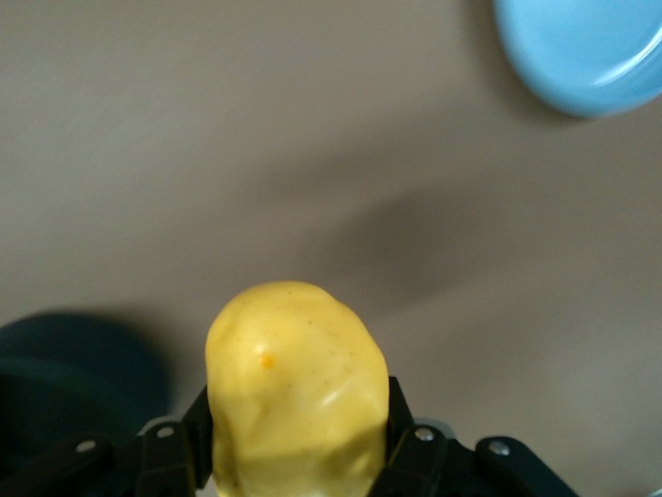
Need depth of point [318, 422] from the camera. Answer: 0.112 m.
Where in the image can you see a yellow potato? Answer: [295, 388]
